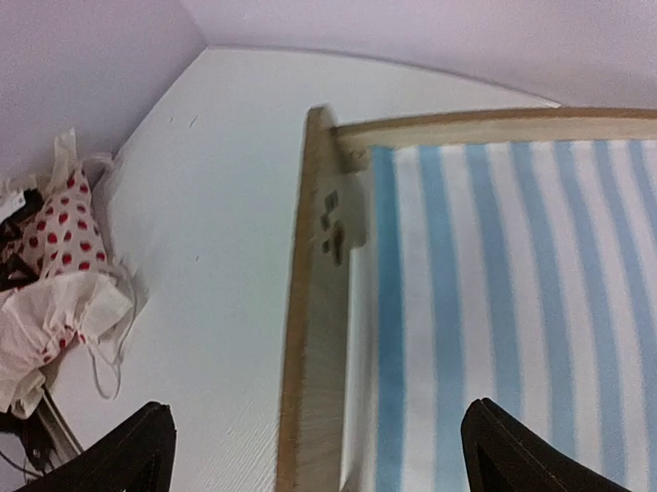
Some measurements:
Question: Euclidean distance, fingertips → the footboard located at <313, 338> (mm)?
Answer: 98

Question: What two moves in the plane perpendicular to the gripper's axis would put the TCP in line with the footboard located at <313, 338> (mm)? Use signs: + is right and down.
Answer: (-3, 43)

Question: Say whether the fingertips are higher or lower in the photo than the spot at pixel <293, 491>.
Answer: higher

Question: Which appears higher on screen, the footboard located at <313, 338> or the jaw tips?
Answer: the footboard located at <313, 338>

